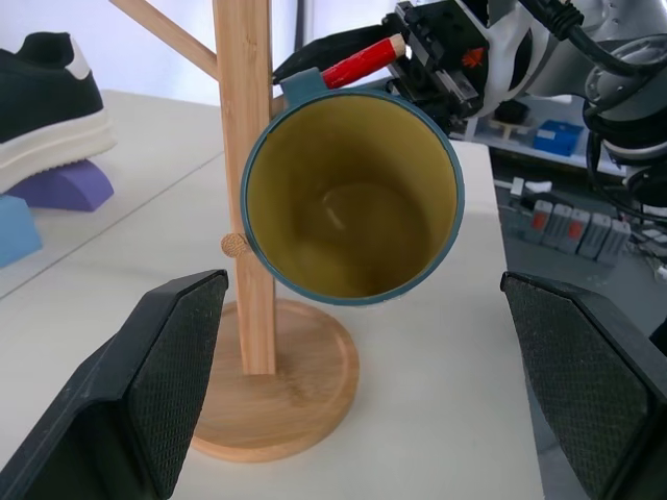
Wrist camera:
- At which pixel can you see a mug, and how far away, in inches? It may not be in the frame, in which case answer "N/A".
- x=353, y=198, 7.5 inches
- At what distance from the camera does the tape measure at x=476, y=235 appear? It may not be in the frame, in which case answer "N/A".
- N/A
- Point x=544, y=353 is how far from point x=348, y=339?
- about 8.2 inches
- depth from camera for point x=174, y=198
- about 18.3 inches
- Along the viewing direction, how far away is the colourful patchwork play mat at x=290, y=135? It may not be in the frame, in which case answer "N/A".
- N/A
